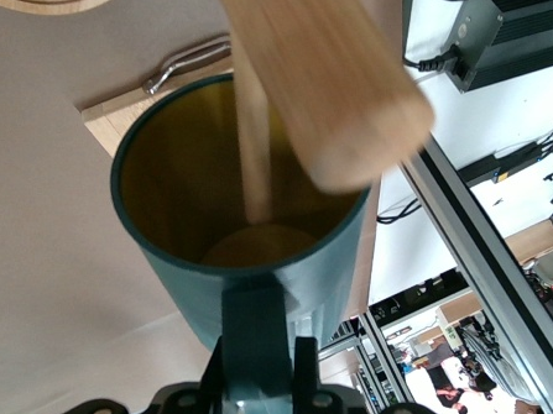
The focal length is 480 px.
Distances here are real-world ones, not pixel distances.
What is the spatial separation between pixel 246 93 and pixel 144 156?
0.213ft

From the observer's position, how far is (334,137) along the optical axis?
0.254 feet

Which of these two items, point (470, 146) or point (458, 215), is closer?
point (458, 215)

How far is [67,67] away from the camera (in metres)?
0.395

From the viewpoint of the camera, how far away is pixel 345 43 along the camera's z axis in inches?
3.13

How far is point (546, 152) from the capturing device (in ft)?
3.327

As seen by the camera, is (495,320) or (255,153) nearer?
(255,153)

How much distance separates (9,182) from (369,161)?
1.597 ft

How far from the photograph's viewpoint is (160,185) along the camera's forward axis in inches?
7.43

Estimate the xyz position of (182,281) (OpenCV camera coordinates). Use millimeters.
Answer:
(-27, 22, 142)

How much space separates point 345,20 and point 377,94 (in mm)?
16

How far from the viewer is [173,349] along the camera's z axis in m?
1.177

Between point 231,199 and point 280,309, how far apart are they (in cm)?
9.5

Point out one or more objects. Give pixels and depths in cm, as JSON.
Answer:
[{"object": "peg", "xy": [254, 134], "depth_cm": 14.2}]

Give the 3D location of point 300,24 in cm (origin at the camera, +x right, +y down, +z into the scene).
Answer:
(0.4, -3.2, 8.4)

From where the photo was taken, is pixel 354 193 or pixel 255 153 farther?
pixel 354 193

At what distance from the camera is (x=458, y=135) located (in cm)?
79.9

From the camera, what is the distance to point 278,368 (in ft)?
0.430
